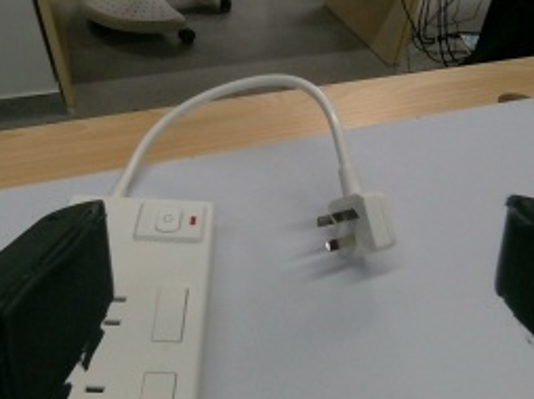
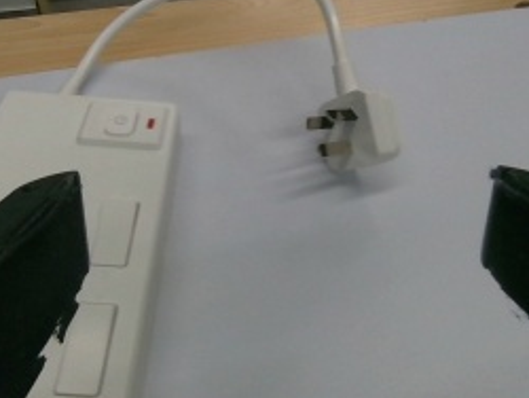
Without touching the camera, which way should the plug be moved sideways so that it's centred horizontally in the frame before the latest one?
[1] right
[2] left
2
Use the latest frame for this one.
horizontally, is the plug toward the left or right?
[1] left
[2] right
2
